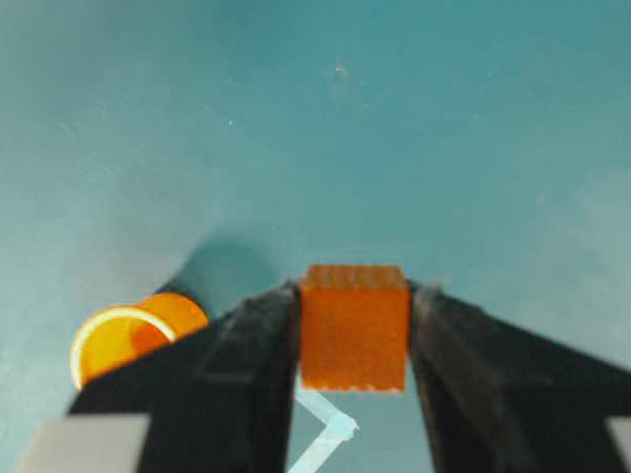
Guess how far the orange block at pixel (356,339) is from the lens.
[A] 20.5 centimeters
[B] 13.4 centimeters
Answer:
[B] 13.4 centimeters
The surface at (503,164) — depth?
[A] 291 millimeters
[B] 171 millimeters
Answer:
[A] 291 millimeters
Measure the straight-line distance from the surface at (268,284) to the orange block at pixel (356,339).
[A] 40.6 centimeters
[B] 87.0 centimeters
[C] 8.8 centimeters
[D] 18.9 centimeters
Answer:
[D] 18.9 centimeters
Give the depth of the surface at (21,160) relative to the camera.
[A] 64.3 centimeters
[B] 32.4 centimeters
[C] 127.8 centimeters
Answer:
[B] 32.4 centimeters
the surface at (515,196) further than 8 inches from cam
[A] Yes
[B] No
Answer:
[A] Yes
